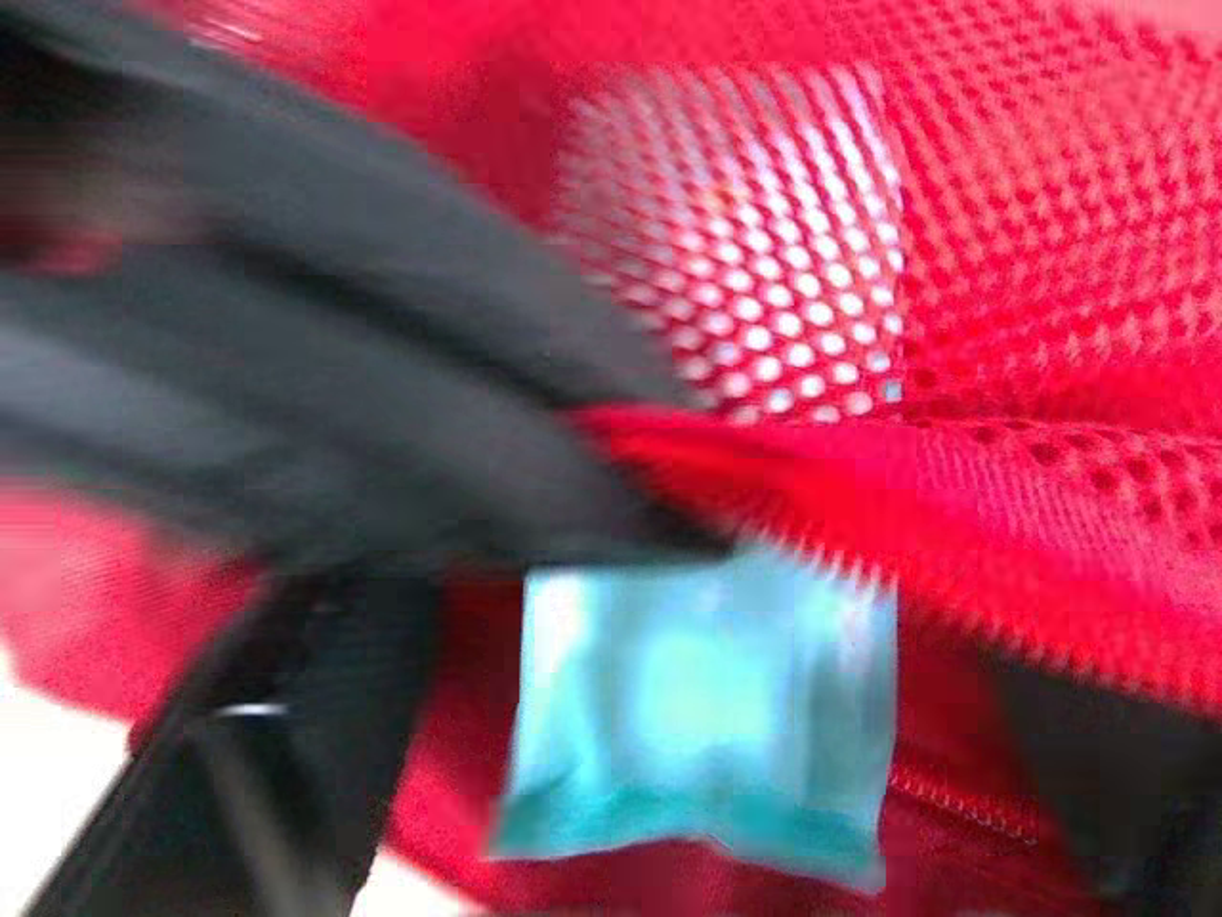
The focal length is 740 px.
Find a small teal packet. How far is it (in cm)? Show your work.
Location: (697, 707)
Edges: (520, 692), (895, 726)
Apparent size = sqrt((895 - 520)^2 + (726 - 692)^2) = 377 px
Real size: about 4.2 cm
Depth = focal length * real size / apparent size = 740 * 4.2 / 377 = 8.2 cm
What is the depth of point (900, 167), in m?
0.095
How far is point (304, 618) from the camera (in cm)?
6.5
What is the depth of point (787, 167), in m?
0.095
